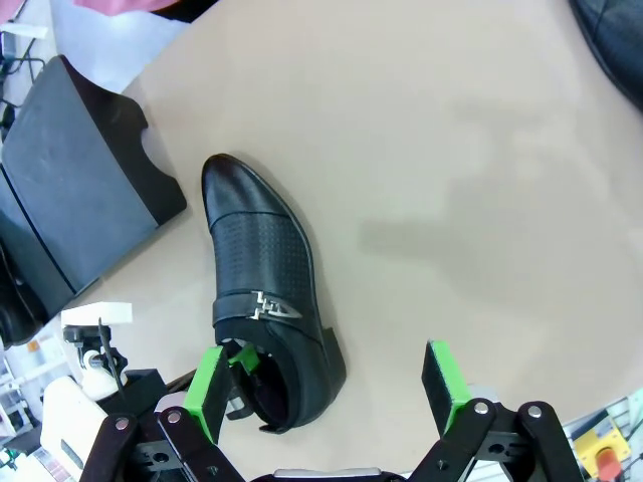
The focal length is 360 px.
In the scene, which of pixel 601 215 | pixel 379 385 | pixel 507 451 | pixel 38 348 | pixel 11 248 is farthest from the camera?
pixel 38 348

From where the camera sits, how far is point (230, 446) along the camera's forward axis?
1.531ft

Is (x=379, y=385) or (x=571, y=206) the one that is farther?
(x=379, y=385)

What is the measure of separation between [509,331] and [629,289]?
0.436ft

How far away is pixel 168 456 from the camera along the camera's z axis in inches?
3.39

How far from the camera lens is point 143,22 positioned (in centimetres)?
142.2

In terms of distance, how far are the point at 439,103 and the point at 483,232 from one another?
120mm

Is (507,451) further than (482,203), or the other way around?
(482,203)

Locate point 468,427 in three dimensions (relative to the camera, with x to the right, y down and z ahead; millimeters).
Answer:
(38, 47, 82)

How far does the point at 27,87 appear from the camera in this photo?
1.84m

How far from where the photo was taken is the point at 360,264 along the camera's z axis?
34.8 cm

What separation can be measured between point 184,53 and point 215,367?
391mm

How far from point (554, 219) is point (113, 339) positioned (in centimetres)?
61.8

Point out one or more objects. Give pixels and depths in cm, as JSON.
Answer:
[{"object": "stand", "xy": [71, 196], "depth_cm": 36.3}]

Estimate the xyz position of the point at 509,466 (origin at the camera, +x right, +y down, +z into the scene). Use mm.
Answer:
(57, 66, 86)

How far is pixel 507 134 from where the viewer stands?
0.910ft

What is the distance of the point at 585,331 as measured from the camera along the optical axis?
0.923 feet

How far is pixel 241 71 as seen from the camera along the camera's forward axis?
13.74 inches
